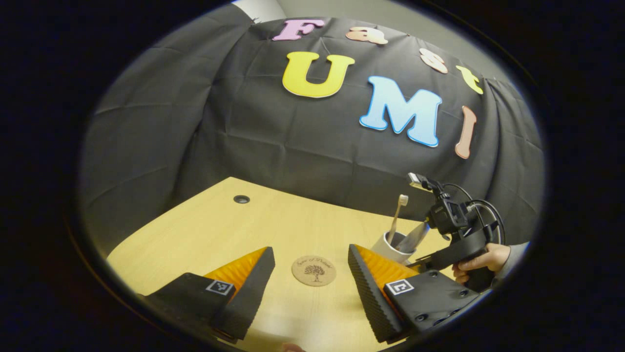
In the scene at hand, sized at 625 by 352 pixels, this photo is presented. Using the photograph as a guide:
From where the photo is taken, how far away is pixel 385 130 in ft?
2.18

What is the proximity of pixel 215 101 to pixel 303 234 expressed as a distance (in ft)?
3.10

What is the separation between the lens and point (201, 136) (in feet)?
2.42

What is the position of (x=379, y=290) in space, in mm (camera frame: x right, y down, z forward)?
(40, 76, 66)

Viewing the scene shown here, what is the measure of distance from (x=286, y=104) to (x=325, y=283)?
81.7cm

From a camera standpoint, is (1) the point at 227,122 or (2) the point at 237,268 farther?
(1) the point at 227,122

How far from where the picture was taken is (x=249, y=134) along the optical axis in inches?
28.91

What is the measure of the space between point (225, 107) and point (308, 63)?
53.9 centimetres

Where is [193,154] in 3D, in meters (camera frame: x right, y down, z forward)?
(-0.767, -0.186, 0.761)

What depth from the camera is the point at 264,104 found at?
2.270ft

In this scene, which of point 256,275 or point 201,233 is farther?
point 201,233

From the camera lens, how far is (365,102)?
2.182 ft

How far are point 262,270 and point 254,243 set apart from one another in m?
0.27

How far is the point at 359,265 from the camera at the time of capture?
0.10 m

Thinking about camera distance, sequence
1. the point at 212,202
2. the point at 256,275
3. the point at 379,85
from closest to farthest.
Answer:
the point at 256,275, the point at 212,202, the point at 379,85

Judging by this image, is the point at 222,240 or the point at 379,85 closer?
the point at 222,240

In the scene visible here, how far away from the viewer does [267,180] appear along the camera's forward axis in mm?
789

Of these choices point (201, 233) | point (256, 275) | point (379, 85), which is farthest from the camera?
point (379, 85)

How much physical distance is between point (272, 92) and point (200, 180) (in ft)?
2.42

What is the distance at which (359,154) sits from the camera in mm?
713

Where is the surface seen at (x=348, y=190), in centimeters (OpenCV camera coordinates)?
(17.1, 5.5, 75.9)

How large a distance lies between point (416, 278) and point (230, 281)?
12.1 cm

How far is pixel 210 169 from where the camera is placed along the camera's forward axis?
79.1cm
